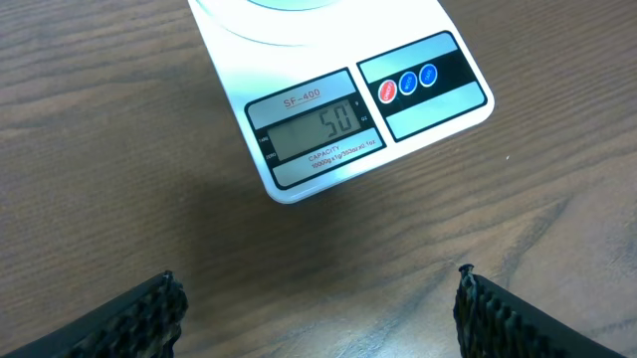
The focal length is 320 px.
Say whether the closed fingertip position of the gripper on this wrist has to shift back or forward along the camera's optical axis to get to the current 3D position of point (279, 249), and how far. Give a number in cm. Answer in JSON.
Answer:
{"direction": "forward", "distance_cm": 9.0}

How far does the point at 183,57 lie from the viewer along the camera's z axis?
22.1 centimetres

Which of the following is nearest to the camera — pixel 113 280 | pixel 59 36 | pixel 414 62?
pixel 113 280

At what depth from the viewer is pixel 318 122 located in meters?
0.190

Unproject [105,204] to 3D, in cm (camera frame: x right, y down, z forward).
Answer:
(-12.7, 1.5, 18.9)

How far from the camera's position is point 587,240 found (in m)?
0.193

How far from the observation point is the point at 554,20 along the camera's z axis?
242mm

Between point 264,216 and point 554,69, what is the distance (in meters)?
0.228

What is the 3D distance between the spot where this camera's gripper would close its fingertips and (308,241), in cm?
9.2

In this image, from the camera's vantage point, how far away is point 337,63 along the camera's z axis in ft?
0.649

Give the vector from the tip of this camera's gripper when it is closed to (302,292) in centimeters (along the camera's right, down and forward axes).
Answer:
(-0.9, 2.9, 8.3)

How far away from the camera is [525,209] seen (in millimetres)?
197

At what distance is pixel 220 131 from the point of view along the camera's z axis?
0.205 metres

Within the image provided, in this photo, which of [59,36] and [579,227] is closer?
[579,227]

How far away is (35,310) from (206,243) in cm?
9.4

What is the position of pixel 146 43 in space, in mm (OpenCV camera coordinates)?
(-121, -95, 224)

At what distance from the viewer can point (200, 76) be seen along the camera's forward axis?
0.217 metres

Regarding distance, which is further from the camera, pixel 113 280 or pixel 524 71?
pixel 524 71

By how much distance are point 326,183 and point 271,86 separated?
0.067m

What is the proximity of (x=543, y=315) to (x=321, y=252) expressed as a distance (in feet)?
0.416

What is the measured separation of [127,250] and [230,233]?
0.058 metres

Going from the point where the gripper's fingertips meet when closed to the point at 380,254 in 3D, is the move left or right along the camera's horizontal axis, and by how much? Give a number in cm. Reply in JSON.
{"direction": "right", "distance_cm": 3.5}

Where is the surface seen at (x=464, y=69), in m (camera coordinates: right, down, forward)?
(0.091, -0.070, 0.205)

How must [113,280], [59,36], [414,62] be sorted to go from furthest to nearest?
1. [59,36]
2. [414,62]
3. [113,280]

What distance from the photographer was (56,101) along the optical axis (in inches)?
8.18

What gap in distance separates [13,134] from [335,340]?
232 millimetres
